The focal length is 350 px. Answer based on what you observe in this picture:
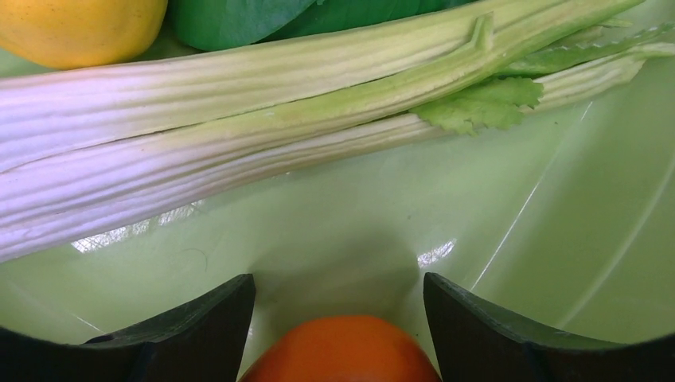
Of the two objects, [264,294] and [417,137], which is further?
[264,294]

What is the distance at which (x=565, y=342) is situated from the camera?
68mm

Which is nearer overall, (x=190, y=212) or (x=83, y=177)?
(x=83, y=177)

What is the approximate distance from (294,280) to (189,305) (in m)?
0.060

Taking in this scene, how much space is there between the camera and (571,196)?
149 mm

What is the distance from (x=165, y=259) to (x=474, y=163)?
0.143m

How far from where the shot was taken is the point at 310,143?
0.124 meters

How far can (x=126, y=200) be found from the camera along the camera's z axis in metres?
0.118

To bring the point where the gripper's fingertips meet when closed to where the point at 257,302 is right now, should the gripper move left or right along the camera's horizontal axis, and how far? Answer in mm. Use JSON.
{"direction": "left", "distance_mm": 36}

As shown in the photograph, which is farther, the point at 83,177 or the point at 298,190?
the point at 298,190

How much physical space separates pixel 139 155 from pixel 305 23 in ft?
0.228

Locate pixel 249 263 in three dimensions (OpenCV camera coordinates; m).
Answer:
(-0.042, 0.030, 0.153)

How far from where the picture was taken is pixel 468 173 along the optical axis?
15.7 centimetres

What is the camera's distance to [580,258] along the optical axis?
0.450ft

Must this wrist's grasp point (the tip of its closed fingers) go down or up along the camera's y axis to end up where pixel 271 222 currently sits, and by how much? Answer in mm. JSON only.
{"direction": "up", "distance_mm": 24}

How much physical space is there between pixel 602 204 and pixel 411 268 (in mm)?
82

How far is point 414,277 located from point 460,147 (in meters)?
0.063

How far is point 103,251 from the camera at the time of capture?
144mm

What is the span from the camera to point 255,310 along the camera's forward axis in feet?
0.506

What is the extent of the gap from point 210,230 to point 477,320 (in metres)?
0.112

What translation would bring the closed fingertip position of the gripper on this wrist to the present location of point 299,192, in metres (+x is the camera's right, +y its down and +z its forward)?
(-0.017, -0.037, 0.006)

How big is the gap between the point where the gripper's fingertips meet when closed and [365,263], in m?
0.018

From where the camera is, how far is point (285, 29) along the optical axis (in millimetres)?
116

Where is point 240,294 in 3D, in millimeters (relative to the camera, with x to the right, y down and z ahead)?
(-37, 35, 123)

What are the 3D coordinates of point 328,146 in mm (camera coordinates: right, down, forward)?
(-6, -18, 126)
